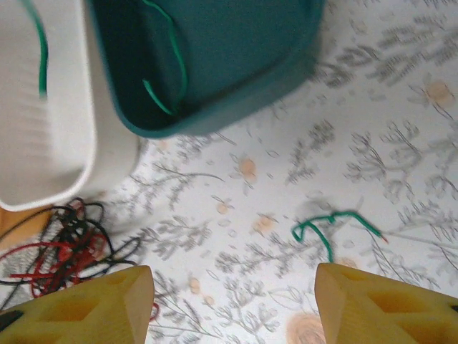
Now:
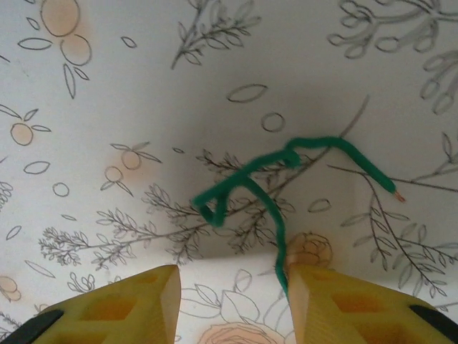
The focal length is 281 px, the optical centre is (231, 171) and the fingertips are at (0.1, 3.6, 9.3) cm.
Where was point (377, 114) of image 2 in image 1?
[368, 203]
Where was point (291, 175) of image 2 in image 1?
[334, 230]
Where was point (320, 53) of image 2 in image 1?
[342, 180]
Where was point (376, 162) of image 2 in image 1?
[371, 223]
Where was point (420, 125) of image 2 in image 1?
[387, 208]
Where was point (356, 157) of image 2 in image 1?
[362, 221]
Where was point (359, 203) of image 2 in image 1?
[367, 243]
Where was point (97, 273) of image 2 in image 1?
[240, 278]
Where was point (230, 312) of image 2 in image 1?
[307, 306]
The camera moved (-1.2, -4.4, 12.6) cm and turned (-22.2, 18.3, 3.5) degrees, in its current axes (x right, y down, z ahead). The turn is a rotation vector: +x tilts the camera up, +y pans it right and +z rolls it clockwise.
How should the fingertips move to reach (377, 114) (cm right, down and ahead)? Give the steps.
In image 1: (368, 203)
Lens distortion: small
Corrected for the turn = (368, 203) rotated by (22.2, -18.3, -3.5) degrees = (269, 88)
Disparity in x = 269 - 377 = -108 px
Pixels from centre = 269 - 231 = 38 px
Depth = (focal length * move right - pixels from centre * move ahead) / disparity = (281 * (-1.2) - 38 * 12.6) / (-108) = (-337.2 - 478.8) / (-108) = -816 / (-108) = 7.6 cm
Right of the camera = (x - centre x) * depth / focal length = (377 - 231) * 7.6 / 281 = 3.9 cm
Down from the camera = (y - centre y) * depth / focal length = (114 - 171) * 7.6 / 281 = -1.5 cm
From the fingertips = (right, down, depth) - fingertips = (3.9, -1.5, 7.6) - (0.1, 3.6, 9.3) = (3.8, -5.1, -1.7) cm
Between the fingers? no
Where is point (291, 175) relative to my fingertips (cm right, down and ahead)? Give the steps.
In image 1: (334, 230)
Lens distortion: small
Corrected for the turn = (334, 230) rotated by (22.2, -18.3, -3.5) degrees = (239, 115)
Disparity in y = 115 - 175 = -60 px
Pixels from centre = 115 - 171 = -56 px
Depth = (focal length * move down - pixels from centre * move ahead) / disparity = (281 * (-4.4) - (-56) * 12.6) / (-60) = (-1236.4 - (-705.6)) / (-60) = -530.8 / (-60) = 8.8 cm
Right of the camera = (x - centre x) * depth / focal length = (291 - 231) * 8.8 / 281 = 1.9 cm
Down from the camera = (y - centre y) * depth / focal length = (175 - 171) * 8.8 / 281 = 0.1 cm
From the fingertips = (right, down, depth) - fingertips = (1.9, 0.1, 8.8) - (0.1, 3.6, 9.3) = (1.8, -3.5, -0.5) cm
Between the fingers? no
